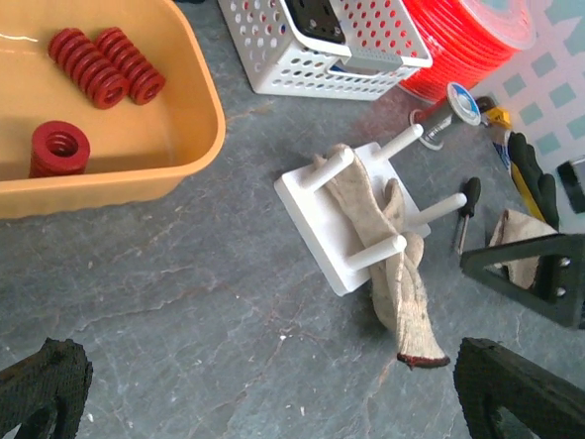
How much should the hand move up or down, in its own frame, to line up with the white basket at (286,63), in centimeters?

The TCP, moving up or down in gripper coordinates to center on the white basket at (286,63), needs to go 6.7 cm up.

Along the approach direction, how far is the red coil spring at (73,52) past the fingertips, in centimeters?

Close to 23.0 cm.

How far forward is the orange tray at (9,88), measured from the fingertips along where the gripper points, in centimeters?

Something like 21.1 cm.

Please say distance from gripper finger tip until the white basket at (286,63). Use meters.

About 0.330 m straight-line.

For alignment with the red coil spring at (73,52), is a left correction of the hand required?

Yes

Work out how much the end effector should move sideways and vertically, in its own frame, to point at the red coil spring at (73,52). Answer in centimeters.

Move the gripper 14.6 cm left and 7.6 cm up.

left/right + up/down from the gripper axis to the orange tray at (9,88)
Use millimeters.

The alignment correction needed for the orange tray at (9,88) in the gripper frame is 187 mm left and 53 mm up.

